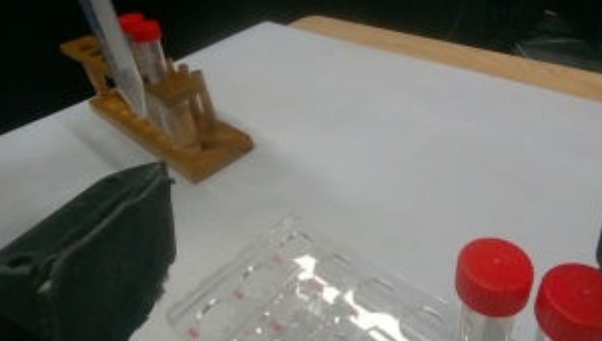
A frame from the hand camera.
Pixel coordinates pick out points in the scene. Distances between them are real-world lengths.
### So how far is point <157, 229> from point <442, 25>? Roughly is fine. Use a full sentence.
The distance from point <157, 229> to point <442, 25> is 174 centimeters.

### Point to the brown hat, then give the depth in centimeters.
I can't see the brown hat here.

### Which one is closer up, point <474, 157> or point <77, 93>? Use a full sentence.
Of point <474, 157> and point <77, 93>, nearest the camera position is point <474, 157>.

